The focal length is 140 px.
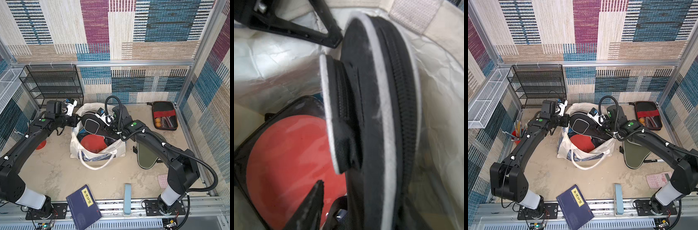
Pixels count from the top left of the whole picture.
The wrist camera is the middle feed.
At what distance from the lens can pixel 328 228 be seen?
0.198 metres

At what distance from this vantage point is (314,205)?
0.232ft

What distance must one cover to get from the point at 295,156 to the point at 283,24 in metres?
0.165

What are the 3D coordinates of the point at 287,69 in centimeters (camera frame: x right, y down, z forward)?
(-7.2, -5.1, 16.9)

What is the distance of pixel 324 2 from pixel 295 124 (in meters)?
0.163

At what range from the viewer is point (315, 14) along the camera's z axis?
0.417ft

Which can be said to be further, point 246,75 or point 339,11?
point 246,75

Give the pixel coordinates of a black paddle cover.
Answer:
(374, 117)

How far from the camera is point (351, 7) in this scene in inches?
5.05

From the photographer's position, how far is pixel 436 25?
0.366ft

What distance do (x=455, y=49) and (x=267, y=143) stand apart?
0.835 ft

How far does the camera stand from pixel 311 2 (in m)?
0.116

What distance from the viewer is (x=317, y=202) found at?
0.073 meters

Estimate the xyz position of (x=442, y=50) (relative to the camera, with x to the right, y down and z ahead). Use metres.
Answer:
(0.083, -0.053, 0.117)

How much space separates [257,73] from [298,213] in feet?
0.514

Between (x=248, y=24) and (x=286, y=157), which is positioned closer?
(x=248, y=24)

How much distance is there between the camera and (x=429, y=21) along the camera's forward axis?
112 mm
